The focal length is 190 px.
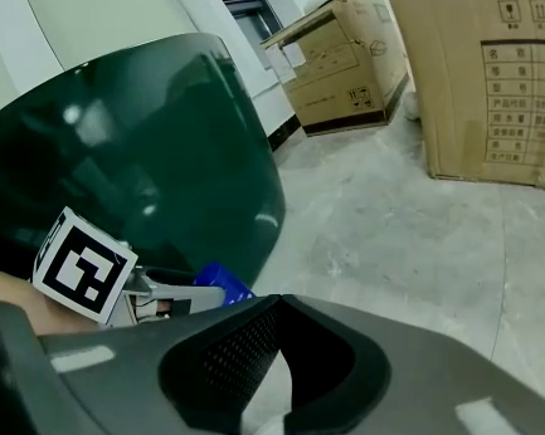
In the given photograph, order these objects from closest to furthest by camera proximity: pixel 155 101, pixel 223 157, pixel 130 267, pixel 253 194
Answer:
pixel 130 267
pixel 155 101
pixel 223 157
pixel 253 194

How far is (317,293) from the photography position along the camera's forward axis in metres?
0.365

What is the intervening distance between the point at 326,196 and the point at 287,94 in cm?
61.6

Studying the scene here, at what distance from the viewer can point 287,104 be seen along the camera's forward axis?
3.614ft

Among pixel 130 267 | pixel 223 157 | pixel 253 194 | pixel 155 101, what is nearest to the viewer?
pixel 130 267

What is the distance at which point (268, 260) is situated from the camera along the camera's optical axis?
502mm

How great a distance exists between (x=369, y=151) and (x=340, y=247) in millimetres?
394

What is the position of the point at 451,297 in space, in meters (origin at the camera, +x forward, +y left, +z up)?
(0.220, -0.277, -0.132)

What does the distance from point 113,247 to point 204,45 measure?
1.256 feet

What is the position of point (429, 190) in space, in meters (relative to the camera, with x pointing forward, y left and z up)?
(0.362, -0.367, 0.059)

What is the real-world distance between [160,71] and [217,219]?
0.280 m

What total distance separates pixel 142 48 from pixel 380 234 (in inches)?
21.64

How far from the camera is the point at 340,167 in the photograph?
61.8 centimetres

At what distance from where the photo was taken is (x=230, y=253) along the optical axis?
409mm

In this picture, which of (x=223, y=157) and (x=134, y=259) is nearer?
(x=134, y=259)

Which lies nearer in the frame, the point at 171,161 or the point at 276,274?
the point at 171,161

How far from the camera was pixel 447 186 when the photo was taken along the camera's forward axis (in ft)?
1.109

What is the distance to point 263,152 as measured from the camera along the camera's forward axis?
449mm

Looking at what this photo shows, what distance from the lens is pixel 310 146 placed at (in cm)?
87.6

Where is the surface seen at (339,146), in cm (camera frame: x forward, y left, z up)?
(72.7, -27.4, 29.3)

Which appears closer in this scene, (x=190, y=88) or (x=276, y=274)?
(x=190, y=88)

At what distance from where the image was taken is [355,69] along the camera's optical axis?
54.6 centimetres

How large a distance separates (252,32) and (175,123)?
1738mm
